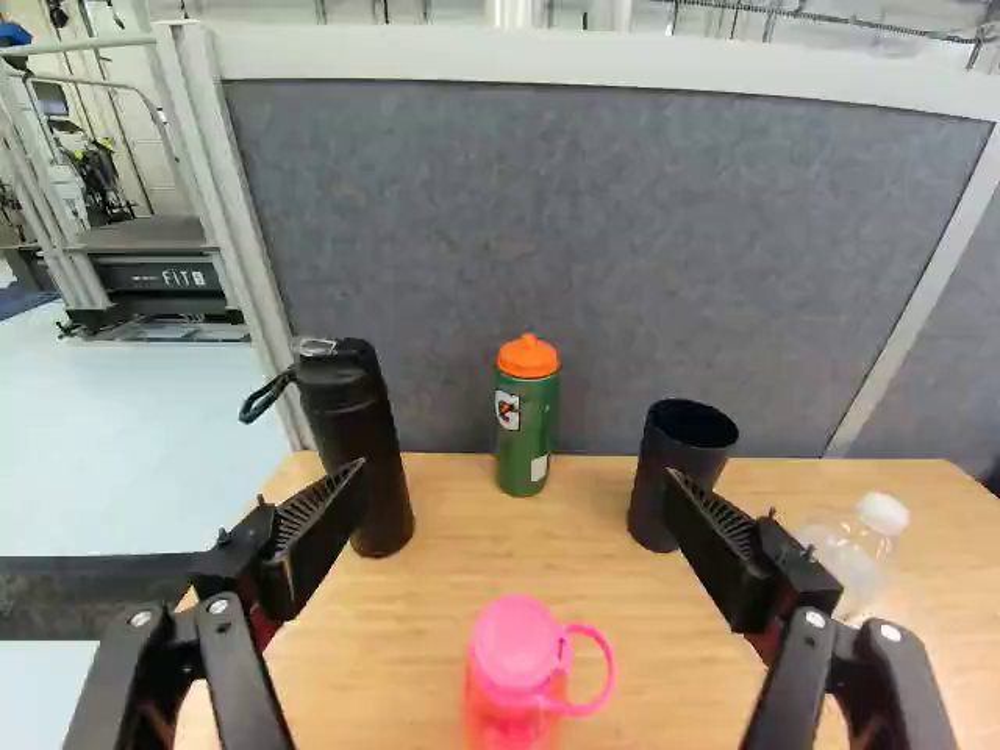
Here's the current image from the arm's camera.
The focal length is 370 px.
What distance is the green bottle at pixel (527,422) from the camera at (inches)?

About 17.4 in.

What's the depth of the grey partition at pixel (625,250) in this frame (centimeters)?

Its depth is about 45.3 cm.

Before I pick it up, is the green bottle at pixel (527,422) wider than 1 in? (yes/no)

yes

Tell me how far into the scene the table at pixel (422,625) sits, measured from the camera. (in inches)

14.5 in.

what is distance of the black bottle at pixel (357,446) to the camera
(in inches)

Approximately 13.5 in.

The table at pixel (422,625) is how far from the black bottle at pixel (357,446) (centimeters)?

It's about 19.2 cm.

